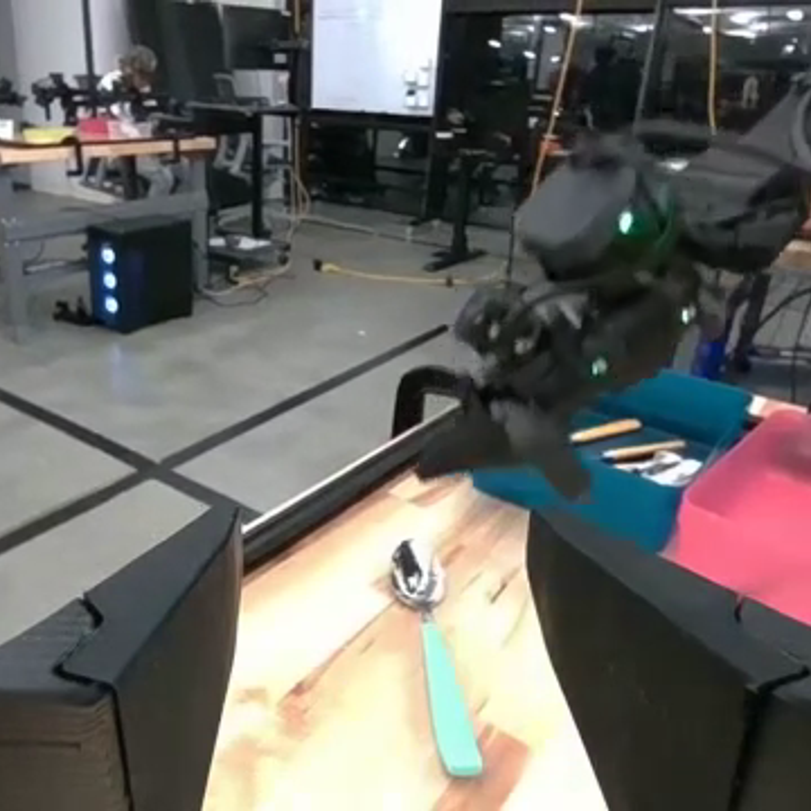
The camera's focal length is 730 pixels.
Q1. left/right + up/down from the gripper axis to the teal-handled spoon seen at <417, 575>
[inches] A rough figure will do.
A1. right 2 in and down 9 in

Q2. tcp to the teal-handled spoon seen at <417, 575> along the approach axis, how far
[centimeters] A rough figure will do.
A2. 34 cm

